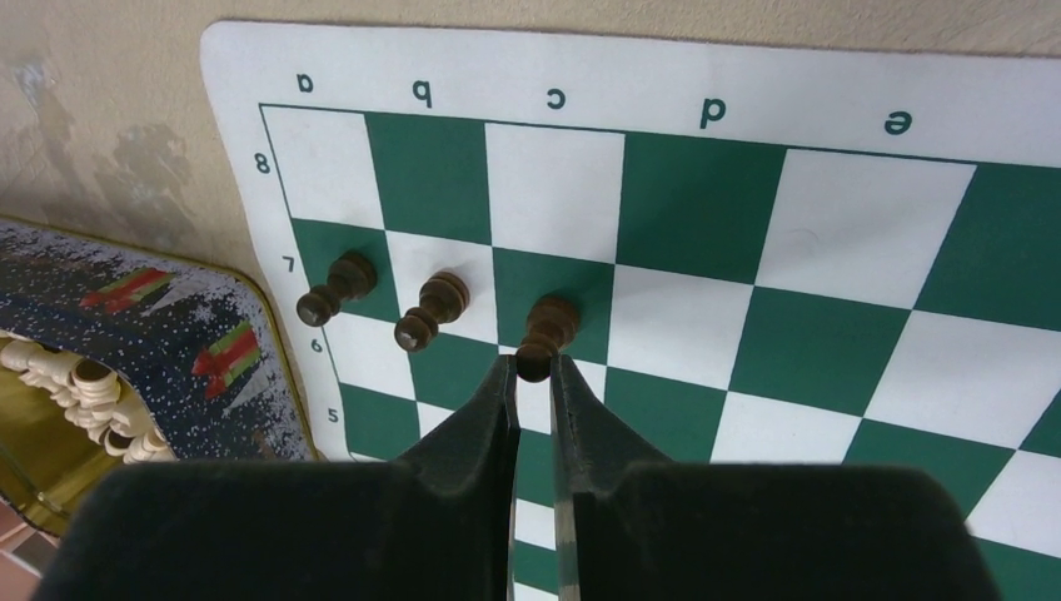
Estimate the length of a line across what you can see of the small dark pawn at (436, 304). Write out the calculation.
Real span ≈ 2.9 cm
Edge pixels: (398, 343), (461, 280)
Span in pixels = sqrt((461 - 398)^2 + (343 - 280)^2) = 89 px
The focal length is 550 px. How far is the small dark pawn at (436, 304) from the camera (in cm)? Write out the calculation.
Distance from the camera = focal length * real span / span in pixels = 550 * 2.9 / 89 = 17.9 cm
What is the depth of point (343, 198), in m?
0.171
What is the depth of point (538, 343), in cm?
14.7
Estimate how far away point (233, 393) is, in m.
0.205
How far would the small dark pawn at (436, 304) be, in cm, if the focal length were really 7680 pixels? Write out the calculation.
Distance from the camera = focal length * real span / span in pixels = 7680 * 2.9 / 89 = 250.2 cm
